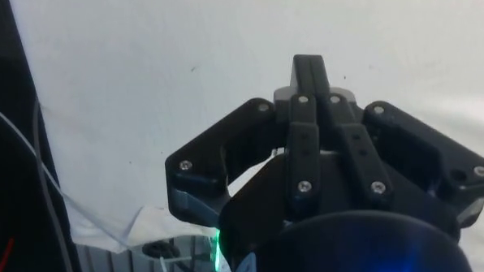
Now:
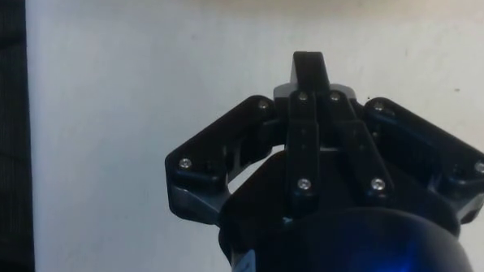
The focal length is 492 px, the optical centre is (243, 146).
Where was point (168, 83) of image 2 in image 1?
out of view
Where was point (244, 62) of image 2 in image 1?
out of view
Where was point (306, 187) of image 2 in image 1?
moved
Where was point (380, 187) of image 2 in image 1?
moved
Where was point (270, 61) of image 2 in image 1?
out of view
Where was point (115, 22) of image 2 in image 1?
out of view
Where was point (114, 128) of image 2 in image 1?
out of view
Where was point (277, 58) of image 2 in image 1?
out of view
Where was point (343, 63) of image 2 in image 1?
out of view
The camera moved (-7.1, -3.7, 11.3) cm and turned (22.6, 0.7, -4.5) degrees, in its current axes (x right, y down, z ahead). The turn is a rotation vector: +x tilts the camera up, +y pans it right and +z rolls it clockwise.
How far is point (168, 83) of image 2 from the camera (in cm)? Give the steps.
In image 1: out of view, so can't triangulate
Depth ≈ 44.5 cm
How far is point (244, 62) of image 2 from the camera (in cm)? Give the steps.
In image 1: out of view, so can't triangulate
Depth ≈ 43.4 cm
